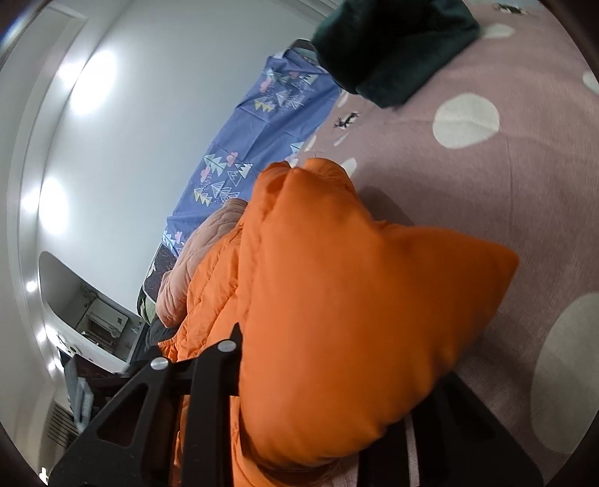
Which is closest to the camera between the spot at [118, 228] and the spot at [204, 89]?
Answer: The spot at [204, 89].
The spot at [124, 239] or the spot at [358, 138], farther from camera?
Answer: The spot at [124, 239].
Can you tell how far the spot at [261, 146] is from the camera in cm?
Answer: 108.2 cm.
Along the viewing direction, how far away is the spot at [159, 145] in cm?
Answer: 118.5 cm.
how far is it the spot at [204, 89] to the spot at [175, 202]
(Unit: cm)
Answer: 74.2 cm.
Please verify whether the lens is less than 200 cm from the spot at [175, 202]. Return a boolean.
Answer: True
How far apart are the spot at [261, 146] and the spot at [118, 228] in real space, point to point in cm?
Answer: 126.0 cm.
